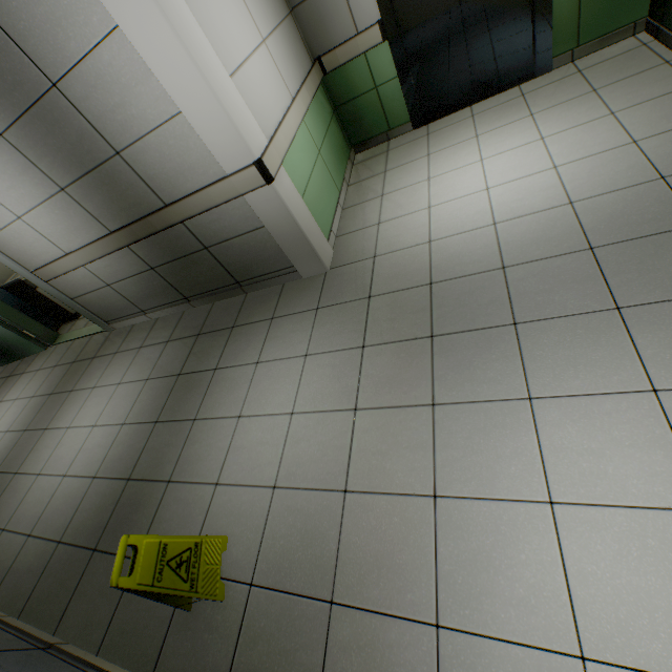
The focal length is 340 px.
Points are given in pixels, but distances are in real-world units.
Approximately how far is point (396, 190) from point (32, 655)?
4.42 m

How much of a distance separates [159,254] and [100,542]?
2563 millimetres

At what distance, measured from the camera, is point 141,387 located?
355cm

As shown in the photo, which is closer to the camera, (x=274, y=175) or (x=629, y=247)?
(x=629, y=247)

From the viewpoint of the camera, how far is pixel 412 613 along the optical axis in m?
1.46

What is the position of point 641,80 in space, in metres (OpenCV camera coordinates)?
(2.59, -2.17, 2.85)

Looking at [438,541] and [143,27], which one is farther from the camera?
[143,27]

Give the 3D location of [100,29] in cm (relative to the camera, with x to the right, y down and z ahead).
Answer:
(-140, -182, 200)

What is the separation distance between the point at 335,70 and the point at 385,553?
471 centimetres

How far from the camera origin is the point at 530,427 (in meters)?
1.68

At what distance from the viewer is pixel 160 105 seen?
2.29 metres

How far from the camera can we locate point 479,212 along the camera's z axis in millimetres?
2785

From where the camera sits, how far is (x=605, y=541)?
1.32 m

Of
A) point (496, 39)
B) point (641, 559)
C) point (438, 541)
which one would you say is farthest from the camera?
point (496, 39)

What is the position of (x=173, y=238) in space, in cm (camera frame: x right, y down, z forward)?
(-157, -94, 325)

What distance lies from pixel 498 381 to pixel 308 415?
1.23 m

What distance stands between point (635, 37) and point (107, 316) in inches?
264

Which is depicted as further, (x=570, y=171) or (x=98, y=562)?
(x=570, y=171)

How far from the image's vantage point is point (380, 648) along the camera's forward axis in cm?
144

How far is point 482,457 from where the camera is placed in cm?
170

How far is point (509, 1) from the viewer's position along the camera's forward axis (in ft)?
10.9

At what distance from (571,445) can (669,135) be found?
2429 mm

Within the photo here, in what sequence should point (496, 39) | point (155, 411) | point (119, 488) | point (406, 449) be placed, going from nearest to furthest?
point (406, 449), point (119, 488), point (155, 411), point (496, 39)
